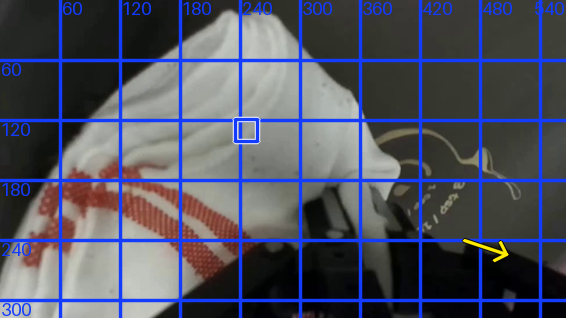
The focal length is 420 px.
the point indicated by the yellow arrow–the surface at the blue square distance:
0.087 m
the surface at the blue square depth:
0.142 m
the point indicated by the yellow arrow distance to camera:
0.122 m
